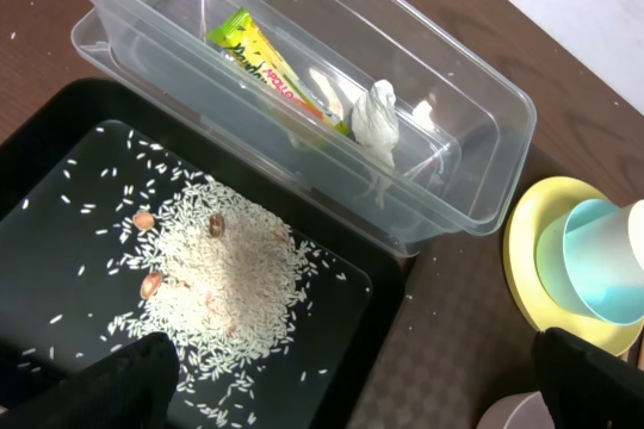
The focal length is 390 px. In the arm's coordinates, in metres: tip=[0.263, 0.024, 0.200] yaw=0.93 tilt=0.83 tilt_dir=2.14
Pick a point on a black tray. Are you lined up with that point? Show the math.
Black tray: pixel (56, 137)
Spot straight below the gripper: (245, 340)
Gap right in the picture ≈ -0.138 m
Gap up in the picture ≈ 0.129 m
Picture right, in the arm's axes = (cos(yaw), sin(yaw)) = (cos(0.93), sin(0.93)) = (0.598, 0.802)
Picture up, in the arm's axes = (-sin(yaw), cos(yaw)) = (-0.802, 0.598)
Move = gap right · picture right + gap up · picture up = -0.138 · (0.598, 0.802) + 0.129 · (-0.802, 0.598) = (-0.186, -0.034) m
Goal = tip + move = (0.263, 0.024) + (-0.186, -0.034) = (0.077, -0.010) m
Length of the move = √((-0.186)² + (-0.034)²) = 0.189 m
Lined up (within 0.02 m)? 0.189 ≥ 0.02, so no
